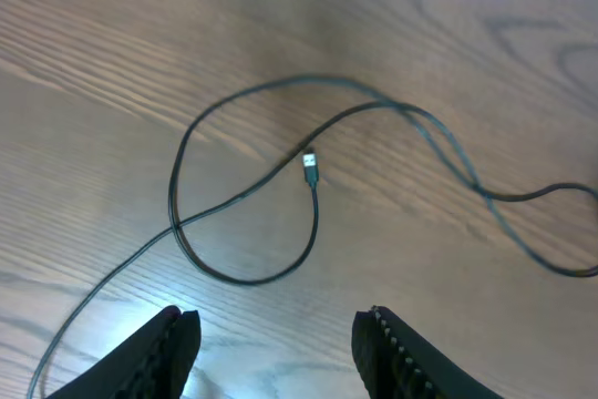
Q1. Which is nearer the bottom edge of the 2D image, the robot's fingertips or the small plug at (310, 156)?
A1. The robot's fingertips are nearer the bottom of the 2D image than the small plug at (310, 156).

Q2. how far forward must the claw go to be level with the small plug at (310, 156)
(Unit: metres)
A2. The small plug at (310, 156): 0.293m.

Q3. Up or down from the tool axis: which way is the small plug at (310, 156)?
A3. For pointing at the small plug at (310, 156), the required vertical shift in the gripper's frame is down.

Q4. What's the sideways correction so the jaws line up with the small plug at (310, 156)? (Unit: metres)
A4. For the small plug at (310, 156): 0.035m to the right.

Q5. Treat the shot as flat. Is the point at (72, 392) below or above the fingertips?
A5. In the shot, the point at (72, 392) is below the fingertips.

